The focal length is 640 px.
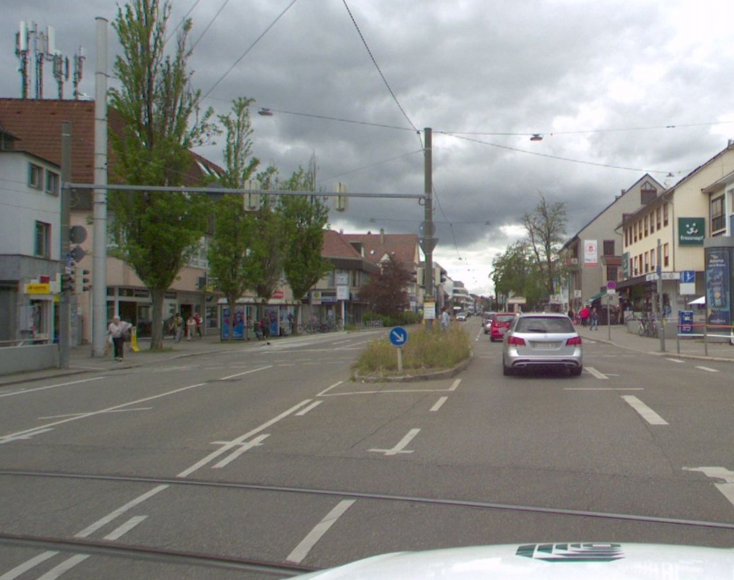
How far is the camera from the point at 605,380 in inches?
488

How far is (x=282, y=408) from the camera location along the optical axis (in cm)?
1052

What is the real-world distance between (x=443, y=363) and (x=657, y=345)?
1352cm

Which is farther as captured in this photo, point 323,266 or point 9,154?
point 323,266

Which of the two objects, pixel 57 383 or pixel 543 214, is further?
pixel 543 214

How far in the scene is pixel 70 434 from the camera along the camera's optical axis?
9.46m

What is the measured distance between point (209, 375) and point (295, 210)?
34590 mm

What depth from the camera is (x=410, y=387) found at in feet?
40.4

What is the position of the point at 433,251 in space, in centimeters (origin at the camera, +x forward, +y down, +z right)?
(2284, -131, 252)

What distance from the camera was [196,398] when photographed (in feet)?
41.9

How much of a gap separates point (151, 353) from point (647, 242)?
37700 millimetres

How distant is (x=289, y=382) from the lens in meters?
14.8

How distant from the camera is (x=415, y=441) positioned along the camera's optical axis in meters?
7.16

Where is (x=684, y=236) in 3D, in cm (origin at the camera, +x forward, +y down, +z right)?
(4140, -380, 2230)

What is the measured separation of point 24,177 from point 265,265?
16.2 metres

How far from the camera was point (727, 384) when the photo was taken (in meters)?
10.9

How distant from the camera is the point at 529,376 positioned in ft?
45.0

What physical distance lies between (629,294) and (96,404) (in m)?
50.7

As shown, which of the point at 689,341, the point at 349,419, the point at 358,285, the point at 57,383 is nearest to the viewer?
the point at 349,419

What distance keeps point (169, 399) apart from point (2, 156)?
2347 cm

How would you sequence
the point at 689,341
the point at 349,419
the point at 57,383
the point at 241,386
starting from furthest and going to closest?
the point at 689,341 > the point at 57,383 > the point at 241,386 > the point at 349,419

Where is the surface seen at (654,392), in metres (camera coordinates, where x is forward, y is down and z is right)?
(10.16, 1.75, 4.92)

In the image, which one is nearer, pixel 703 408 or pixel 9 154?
pixel 703 408
